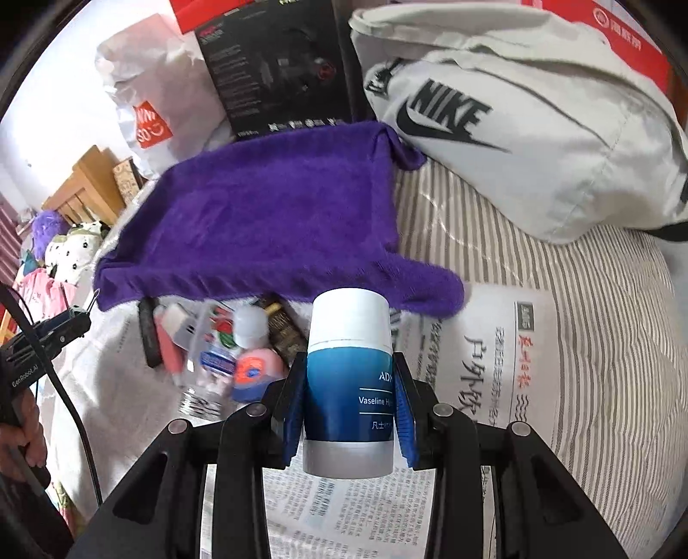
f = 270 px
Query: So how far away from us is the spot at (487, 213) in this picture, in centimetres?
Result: Roughly 21.7cm from the viewpoint.
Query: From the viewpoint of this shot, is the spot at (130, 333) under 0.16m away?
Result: no
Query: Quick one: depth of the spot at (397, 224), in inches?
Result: About 8.8in from the camera.
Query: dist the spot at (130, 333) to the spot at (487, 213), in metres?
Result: Straight line: 0.382m.
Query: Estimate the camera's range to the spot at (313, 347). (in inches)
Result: Approximately 4.1in.
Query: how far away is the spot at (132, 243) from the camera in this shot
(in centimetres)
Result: About 25.5cm.
